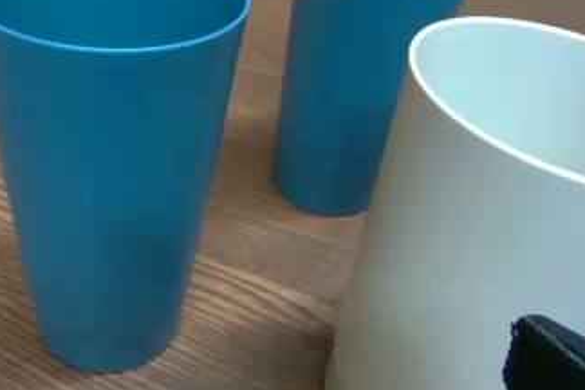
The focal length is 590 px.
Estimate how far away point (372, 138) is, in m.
0.317
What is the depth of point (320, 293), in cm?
30.7
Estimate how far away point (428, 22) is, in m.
0.276
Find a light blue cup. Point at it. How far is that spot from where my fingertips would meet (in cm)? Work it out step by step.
Where the fingertips would meet: at (221, 336), depth ≈ 9.5 cm
Light blue cup: at (109, 15), depth ≈ 23.6 cm
Ahead = object depth - fingertip depth = 23.6 - 9.5 = 14.1 cm
Right of the fingertips ≈ -4.6 cm
Down from the fingertips ≈ -7.9 cm
Straight-line distance = √(ahead² + right² + down²) = √(14.1² + (-4.6)² + (-7.9)²) = 16.8 cm
